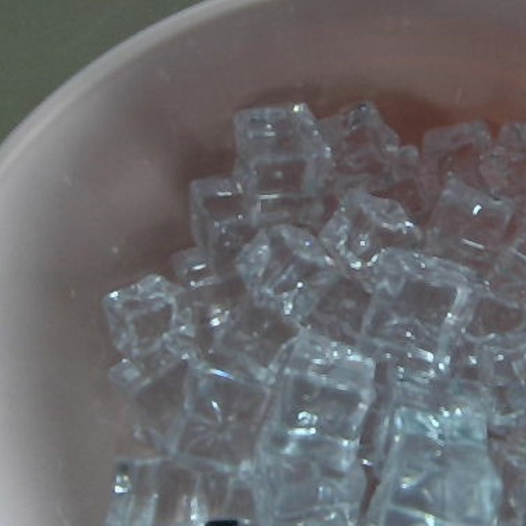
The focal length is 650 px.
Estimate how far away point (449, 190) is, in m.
0.174
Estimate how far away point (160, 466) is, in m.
0.178
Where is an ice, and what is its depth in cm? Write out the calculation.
Location: (368, 225)
Endpoints: (340, 261), (398, 204)
Apparent size = sqrt((398 - 340)**2 + (261 - 204)**2) = 81 px
Real size ~ 2.2 cm
Depth = focal length * real size / apparent size = 650 * 2.2 / 81 = 17.7 cm
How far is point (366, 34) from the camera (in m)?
0.138
